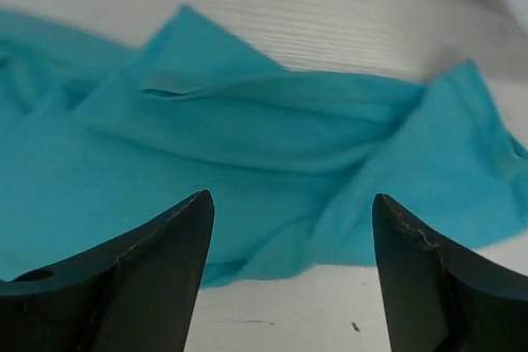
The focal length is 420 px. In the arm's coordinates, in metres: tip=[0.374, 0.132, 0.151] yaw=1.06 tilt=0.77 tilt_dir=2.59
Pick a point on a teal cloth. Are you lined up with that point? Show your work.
Teal cloth: at (94, 132)
Going straight down, the gripper lands at: (291, 160)
Error right in the picture ≈ -0.122 m
Error up in the picture ≈ 0.018 m
Picture right, in the arm's axes = (cos(yaw), sin(yaw)) = (cos(1.06), sin(1.06)) = (0.489, 0.872)
Picture up, in the arm's axes = (-sin(yaw), cos(yaw)) = (-0.872, 0.489)
Move = error right × picture right + error up × picture up = -0.122 × (0.489, 0.872) + 0.018 × (-0.872, 0.489) = (-0.075, -0.098) m
Goal = tip + move = (0.374, 0.132) + (-0.075, -0.098) = (0.299, 0.034) m
Length of the move = √((-0.075)² + (-0.098)²) = 0.123 m
Lined up (within 0.02 m)? 0.123 ≥ 0.02, so no
